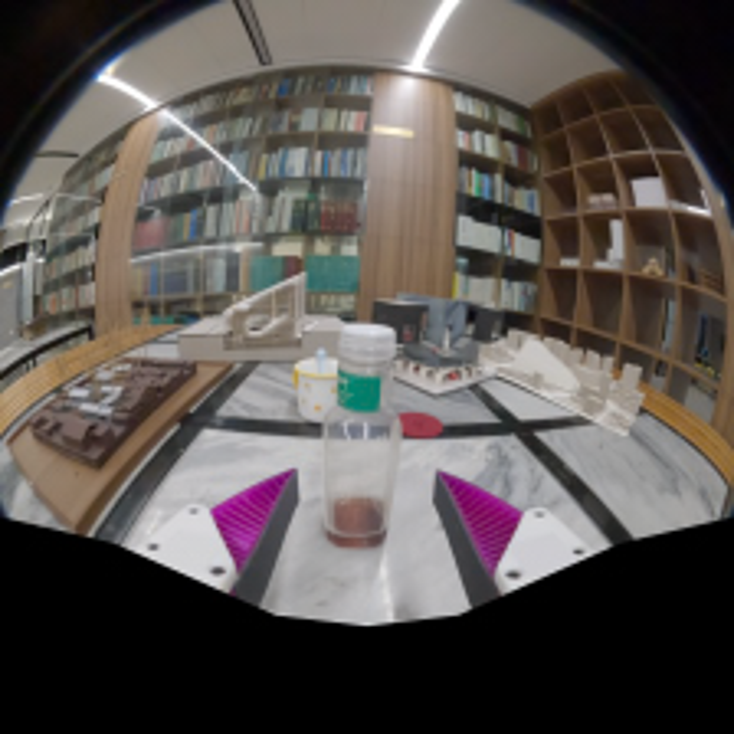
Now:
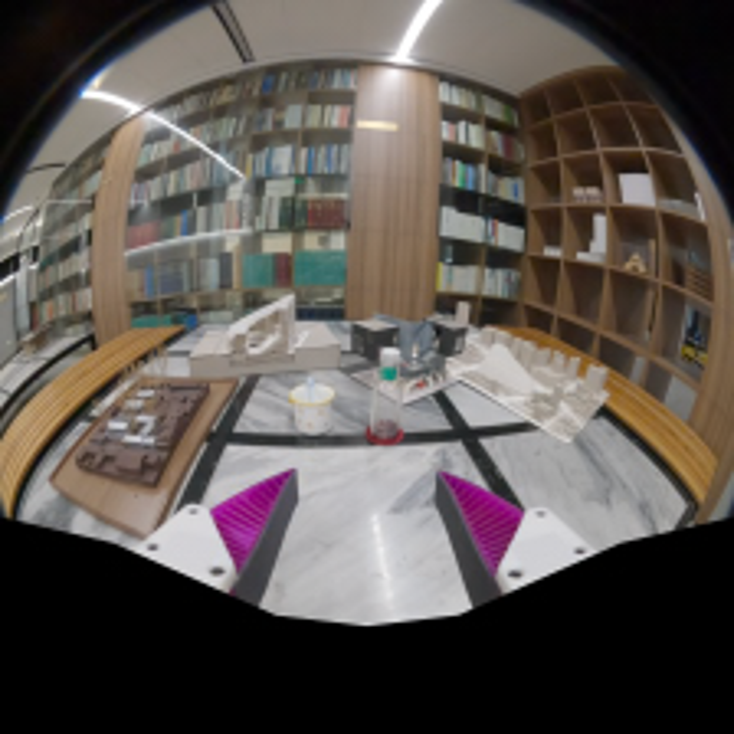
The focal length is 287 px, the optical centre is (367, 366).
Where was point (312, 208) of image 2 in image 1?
[326, 211]
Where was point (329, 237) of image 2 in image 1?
[340, 246]
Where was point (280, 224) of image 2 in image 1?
[291, 226]
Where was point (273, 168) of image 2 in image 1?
[287, 170]
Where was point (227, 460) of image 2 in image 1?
[200, 446]
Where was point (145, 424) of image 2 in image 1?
[109, 394]
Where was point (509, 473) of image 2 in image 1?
[580, 469]
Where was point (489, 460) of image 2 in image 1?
[554, 455]
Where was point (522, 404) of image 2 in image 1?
[568, 399]
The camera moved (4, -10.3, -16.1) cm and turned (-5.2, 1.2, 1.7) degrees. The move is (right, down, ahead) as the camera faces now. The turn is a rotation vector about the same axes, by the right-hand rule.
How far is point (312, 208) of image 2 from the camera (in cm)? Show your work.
In image 1: (326, 211)
Lens distortion: too large to triangulate
Depth by eye ≈ 206.1 cm
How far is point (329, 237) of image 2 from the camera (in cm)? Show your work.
In image 1: (340, 246)
Lens distortion: too large to triangulate
Depth by eye ≈ 222.5 cm
